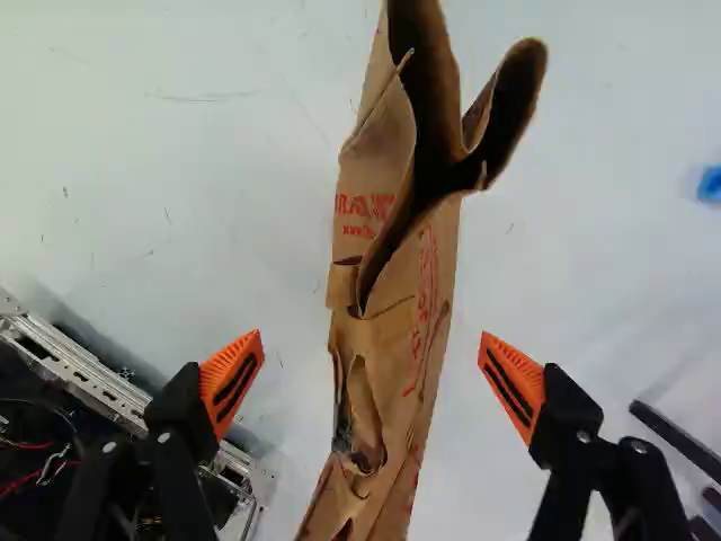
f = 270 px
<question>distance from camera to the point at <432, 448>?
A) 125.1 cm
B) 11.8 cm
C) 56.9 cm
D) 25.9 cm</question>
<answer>C)</answer>
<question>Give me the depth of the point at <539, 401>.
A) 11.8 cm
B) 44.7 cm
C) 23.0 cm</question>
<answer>A)</answer>
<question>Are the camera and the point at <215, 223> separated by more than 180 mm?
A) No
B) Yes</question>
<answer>B)</answer>
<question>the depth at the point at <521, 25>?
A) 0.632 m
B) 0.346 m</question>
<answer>B)</answer>
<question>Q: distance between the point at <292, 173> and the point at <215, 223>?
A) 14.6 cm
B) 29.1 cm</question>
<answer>A)</answer>
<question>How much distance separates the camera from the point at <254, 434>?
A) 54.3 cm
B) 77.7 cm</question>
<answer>A)</answer>
